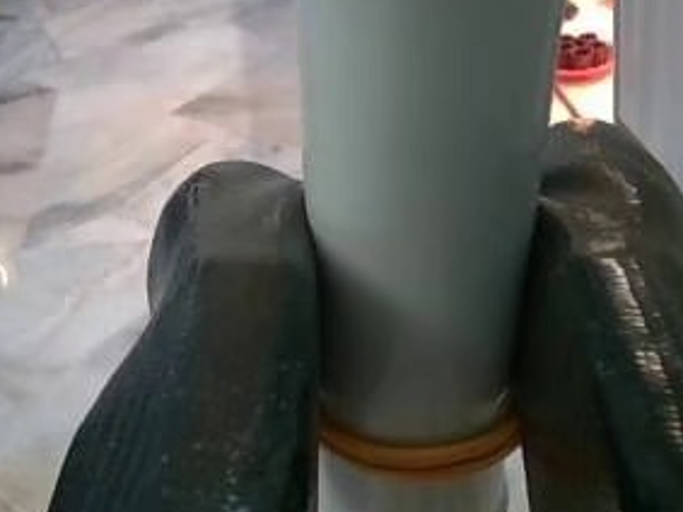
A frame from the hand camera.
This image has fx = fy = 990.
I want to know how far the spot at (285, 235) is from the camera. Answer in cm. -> I'd say 7.9 centimetres.
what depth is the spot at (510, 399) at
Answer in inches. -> The camera is 3.7 inches from the spot at (510, 399).
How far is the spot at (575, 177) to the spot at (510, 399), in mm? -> About 23 millimetres apart.
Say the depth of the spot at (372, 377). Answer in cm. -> 8.9 centimetres from the camera.
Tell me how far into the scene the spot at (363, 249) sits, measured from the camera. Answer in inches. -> It's about 3.2 inches away.
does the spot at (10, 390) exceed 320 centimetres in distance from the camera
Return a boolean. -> false
